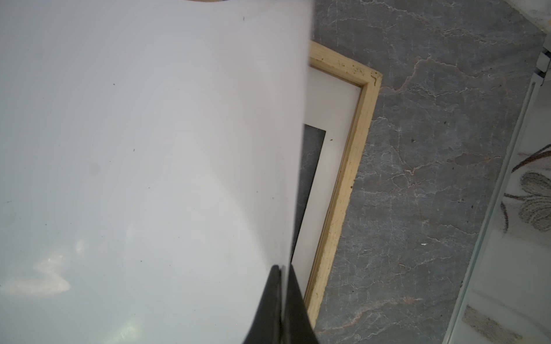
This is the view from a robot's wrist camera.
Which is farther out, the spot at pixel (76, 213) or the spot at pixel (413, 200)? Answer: the spot at pixel (413, 200)
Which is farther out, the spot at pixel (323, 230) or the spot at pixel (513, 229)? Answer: the spot at pixel (513, 229)
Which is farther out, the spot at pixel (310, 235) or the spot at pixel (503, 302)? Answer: the spot at pixel (503, 302)
